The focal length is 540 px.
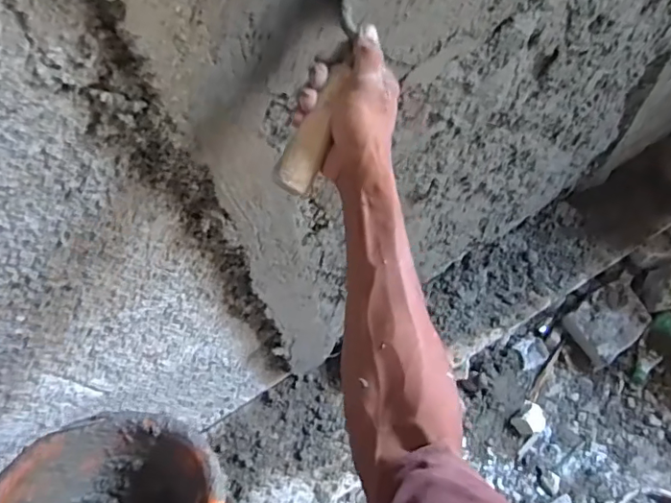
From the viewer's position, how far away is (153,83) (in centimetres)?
45.1

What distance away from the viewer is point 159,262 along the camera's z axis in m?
0.707

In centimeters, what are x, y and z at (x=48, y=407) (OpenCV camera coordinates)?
(-44.2, 24.1, 87.5)

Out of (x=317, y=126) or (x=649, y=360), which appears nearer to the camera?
(x=317, y=126)

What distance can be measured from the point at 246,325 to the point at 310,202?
374 mm

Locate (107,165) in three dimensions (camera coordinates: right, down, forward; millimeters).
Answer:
(-212, -81, 526)

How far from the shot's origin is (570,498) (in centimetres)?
135.7

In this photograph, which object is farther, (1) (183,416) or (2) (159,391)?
(1) (183,416)

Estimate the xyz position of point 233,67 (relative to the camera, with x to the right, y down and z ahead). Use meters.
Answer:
(-0.087, -0.158, 0.475)

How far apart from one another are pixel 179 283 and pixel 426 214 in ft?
1.553

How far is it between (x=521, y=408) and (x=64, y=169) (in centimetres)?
128.8

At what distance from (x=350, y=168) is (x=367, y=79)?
7.0 cm

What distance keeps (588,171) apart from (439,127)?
80.1 cm

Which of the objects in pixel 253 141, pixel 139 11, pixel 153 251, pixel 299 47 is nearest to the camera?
pixel 139 11

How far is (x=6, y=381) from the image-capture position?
0.749 metres

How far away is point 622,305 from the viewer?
1.474 m

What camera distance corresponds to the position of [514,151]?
3.267 feet

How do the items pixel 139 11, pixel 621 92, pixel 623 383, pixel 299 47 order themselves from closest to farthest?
pixel 139 11
pixel 299 47
pixel 621 92
pixel 623 383

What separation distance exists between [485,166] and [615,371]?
0.866 meters

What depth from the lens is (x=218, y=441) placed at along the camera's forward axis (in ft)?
4.650

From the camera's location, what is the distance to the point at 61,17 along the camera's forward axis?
15.57 inches

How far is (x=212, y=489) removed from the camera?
2.152ft

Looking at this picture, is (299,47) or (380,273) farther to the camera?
(299,47)
